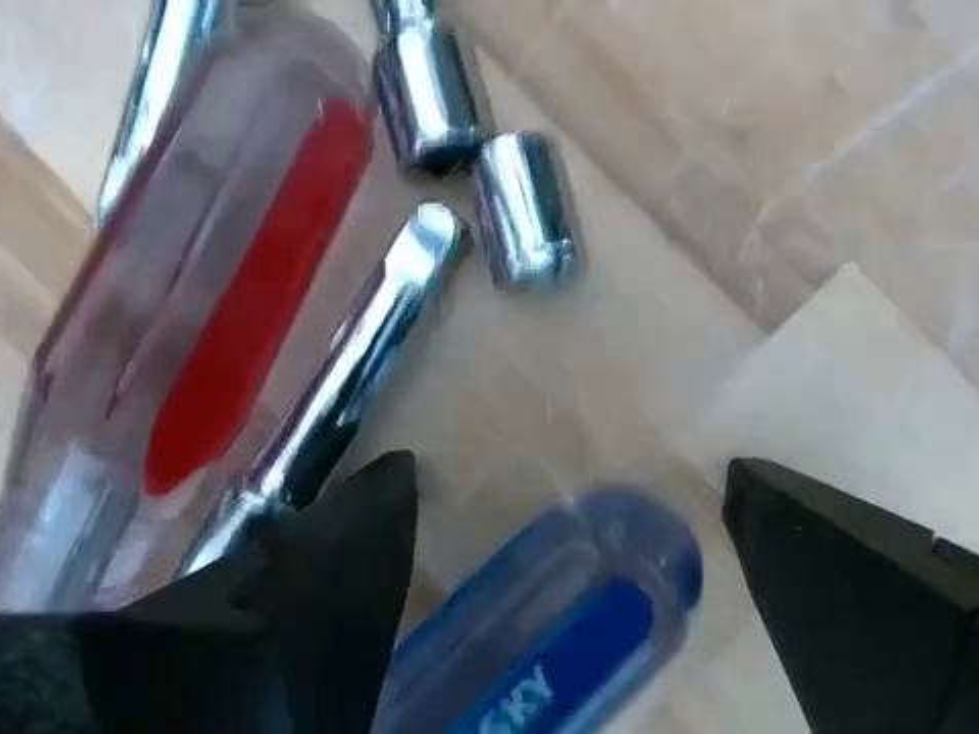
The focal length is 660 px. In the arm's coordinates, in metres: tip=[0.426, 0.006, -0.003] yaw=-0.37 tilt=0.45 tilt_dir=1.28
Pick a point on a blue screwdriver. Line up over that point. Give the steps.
Blue screwdriver: pixel (539, 614)
Spot straight below the gripper: (580, 481)
Error right in the picture ≈ -0.007 m
Error up in the picture ≈ -0.020 m
Picture right, in the arm's axes = (cos(yaw), sin(yaw)) = (cos(-0.37), sin(-0.37)) = (0.932, -0.362)
Picture up, in the arm's axes = (-sin(yaw), cos(yaw)) = (0.362, 0.932)
Move = error right · picture right + error up · picture up = -0.007 · (0.932, -0.362) + (-0.020) · (0.362, 0.932) = (-0.014, -0.016) m
Target = tip + move = (0.426, 0.006) + (-0.014, -0.016) = (0.412, -0.010) m
Distance to move = √((-0.014)² + (-0.016)²) = 0.021 m
Lined up before moving (within 0.02 m)? 0.021 ≥ 0.02, so no
